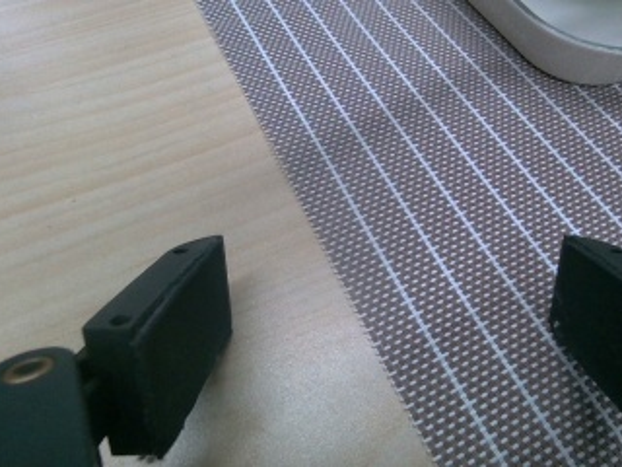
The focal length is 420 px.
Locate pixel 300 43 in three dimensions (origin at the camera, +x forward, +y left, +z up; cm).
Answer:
(15.1, 0.3, 6.8)

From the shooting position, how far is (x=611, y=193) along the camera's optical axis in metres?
0.11

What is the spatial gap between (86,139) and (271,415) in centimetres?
10.1

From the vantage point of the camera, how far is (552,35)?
0.395ft

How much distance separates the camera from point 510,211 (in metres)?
0.11

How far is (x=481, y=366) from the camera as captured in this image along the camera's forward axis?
9.3cm

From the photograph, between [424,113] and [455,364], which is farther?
[424,113]

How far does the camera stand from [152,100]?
0.14 meters

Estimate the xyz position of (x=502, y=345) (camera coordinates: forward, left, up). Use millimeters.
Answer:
(95, -45, -26)

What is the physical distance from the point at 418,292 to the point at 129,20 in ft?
0.48

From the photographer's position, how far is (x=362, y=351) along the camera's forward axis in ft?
0.32

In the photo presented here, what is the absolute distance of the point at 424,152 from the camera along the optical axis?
124 mm

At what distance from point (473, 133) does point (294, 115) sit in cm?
5.6

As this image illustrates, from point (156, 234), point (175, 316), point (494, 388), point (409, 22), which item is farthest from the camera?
point (409, 22)

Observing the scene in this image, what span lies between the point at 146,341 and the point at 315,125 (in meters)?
0.09

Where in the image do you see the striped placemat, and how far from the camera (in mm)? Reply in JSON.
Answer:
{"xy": [483, 195], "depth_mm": 115}

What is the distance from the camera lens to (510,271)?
0.341ft

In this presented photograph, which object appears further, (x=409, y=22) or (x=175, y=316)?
(x=409, y=22)
